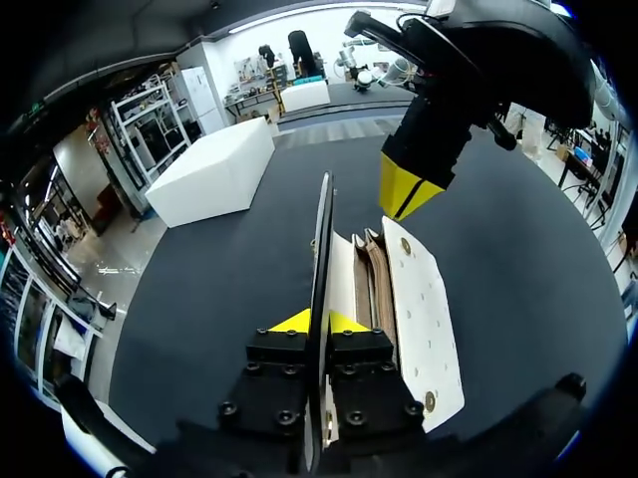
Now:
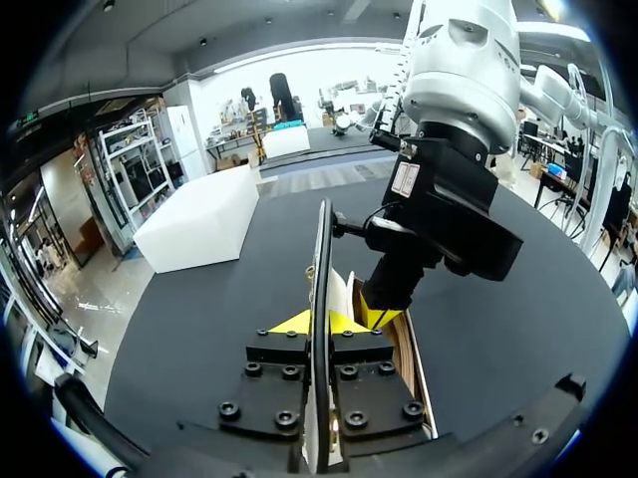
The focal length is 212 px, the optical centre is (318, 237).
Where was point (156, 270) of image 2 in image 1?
[168, 225]
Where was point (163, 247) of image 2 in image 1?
[175, 202]
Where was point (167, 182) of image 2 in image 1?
[185, 141]
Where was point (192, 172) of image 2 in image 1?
[211, 130]
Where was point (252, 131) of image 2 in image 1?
[272, 88]
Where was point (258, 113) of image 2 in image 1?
[278, 69]
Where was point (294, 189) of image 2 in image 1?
[311, 141]
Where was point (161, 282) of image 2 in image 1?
[173, 236]
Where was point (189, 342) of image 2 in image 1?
[196, 294]
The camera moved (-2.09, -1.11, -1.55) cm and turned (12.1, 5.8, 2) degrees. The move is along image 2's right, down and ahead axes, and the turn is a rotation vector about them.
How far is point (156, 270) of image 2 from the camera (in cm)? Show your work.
Same point in image 1: (168, 225)
Lens distortion: too large to triangulate
Depth by eye ≈ 50.2 cm
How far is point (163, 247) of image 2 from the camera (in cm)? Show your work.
Same point in image 1: (175, 202)
Lens distortion: too large to triangulate
Depth by eye ≈ 46.2 cm
